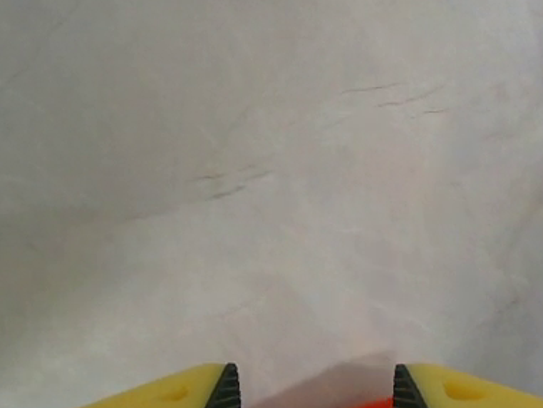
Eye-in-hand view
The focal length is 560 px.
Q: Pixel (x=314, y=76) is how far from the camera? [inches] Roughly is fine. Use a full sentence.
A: Pixel (x=314, y=76) is at a depth of 5 inches.
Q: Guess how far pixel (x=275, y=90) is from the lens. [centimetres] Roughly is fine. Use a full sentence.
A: Looking through the camera, pixel (x=275, y=90) is about 13 centimetres away.
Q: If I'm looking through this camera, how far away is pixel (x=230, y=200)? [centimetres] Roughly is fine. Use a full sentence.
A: Along the camera's viewing axis, pixel (x=230, y=200) is 13 centimetres out.
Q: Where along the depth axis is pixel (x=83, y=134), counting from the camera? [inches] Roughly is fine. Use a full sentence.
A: In this image, the depth of pixel (x=83, y=134) is roughly 4 inches.
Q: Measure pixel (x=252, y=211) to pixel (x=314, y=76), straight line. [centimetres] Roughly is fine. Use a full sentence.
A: The straight-line distance between pixel (x=252, y=211) and pixel (x=314, y=76) is 4 centimetres.
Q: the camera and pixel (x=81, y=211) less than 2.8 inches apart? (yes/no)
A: no
